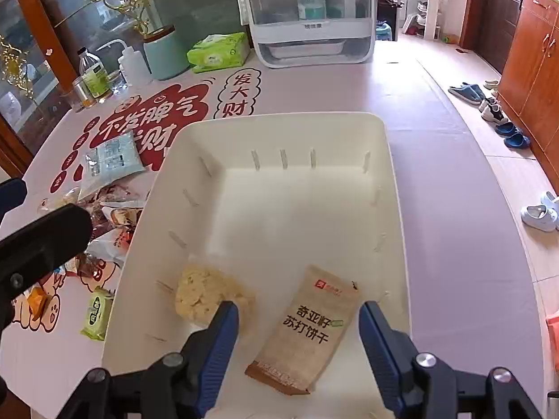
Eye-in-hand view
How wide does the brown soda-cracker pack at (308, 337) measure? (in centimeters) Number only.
5.7
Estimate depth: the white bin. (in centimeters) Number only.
19.4
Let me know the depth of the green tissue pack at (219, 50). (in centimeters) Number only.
49.2
